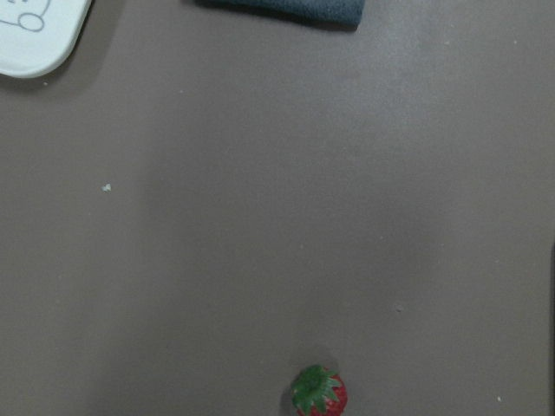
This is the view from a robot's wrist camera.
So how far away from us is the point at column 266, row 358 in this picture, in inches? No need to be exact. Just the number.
10
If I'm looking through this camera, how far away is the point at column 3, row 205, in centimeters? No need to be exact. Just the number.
26
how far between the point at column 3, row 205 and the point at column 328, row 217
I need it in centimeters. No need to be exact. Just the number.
21
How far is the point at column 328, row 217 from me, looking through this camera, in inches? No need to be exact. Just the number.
10
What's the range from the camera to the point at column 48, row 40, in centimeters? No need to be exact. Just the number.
27
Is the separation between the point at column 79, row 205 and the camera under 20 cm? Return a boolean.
false
